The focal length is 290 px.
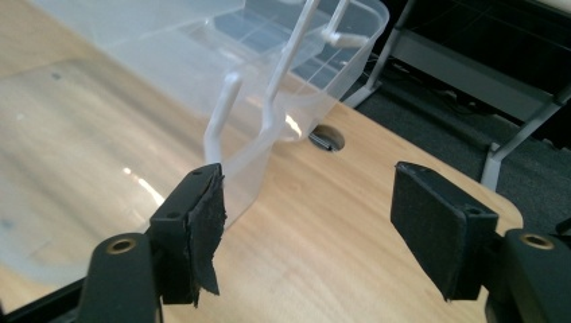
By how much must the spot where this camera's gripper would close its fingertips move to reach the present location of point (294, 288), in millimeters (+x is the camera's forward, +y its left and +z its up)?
(127, 1, -98)

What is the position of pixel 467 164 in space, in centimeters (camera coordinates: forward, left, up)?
(145.7, -91.6, -1.8)

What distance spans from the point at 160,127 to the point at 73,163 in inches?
3.50

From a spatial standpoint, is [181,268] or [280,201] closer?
[181,268]

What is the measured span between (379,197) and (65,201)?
0.302m

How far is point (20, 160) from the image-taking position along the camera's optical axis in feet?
0.862

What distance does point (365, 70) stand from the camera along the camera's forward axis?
186.3 cm

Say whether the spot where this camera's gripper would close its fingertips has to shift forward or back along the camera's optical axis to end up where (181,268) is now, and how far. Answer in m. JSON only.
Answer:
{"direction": "back", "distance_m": 0.045}

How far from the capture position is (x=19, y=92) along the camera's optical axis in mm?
316

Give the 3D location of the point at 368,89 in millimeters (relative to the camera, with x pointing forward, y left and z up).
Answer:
(1662, -473, 409)

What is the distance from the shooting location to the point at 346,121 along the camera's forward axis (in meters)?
0.408

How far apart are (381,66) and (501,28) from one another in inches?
22.44

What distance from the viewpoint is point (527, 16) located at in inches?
31.23

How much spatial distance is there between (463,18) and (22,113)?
1778 mm

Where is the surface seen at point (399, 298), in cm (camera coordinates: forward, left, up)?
(25.3, -9.9, -11.9)

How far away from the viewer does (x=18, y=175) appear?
0.253 metres

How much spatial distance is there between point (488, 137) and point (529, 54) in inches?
18.02

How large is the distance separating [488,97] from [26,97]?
169.7cm

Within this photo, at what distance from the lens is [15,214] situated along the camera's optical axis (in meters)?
0.233

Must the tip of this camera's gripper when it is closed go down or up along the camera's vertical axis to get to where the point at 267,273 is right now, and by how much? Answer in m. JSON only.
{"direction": "down", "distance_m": 0.087}

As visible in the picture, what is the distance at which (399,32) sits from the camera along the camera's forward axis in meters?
1.452

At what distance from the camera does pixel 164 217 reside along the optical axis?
0.066 meters

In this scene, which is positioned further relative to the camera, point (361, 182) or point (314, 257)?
point (361, 182)

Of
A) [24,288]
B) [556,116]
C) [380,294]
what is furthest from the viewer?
[556,116]

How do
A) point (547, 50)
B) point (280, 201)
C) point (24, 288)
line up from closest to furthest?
point (24, 288) < point (280, 201) < point (547, 50)

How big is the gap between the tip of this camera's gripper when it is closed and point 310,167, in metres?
0.223

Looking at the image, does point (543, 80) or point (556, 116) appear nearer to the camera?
point (543, 80)
